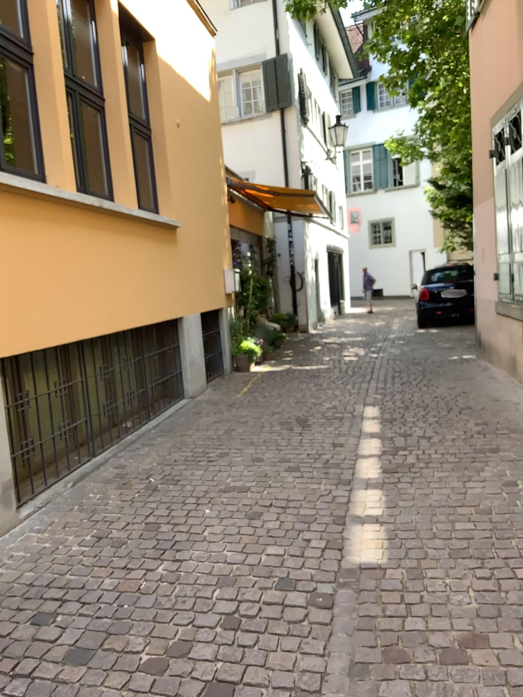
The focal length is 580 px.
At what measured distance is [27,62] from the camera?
4.19m

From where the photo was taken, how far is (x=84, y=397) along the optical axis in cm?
472

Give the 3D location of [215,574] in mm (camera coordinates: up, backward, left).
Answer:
(-1093, -2799, 227)

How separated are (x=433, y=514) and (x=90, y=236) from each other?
128 inches

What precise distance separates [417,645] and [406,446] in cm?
244

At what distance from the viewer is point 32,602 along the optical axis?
267cm

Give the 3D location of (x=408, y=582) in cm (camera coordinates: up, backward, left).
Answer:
(-106, -263, -66)

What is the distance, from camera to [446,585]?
8.44 feet

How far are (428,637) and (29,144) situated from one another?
154 inches

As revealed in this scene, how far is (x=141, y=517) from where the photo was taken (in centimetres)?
352

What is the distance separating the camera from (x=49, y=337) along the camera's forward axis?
3947 mm

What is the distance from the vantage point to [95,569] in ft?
9.57

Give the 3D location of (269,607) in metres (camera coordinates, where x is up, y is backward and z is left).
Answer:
(-1.12, -2.51, -0.03)

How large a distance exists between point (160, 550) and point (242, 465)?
1.38 metres

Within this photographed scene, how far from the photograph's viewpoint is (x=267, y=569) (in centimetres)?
283

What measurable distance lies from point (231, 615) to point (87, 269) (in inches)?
117

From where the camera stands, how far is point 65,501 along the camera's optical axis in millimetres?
3826

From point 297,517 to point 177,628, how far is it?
118 centimetres
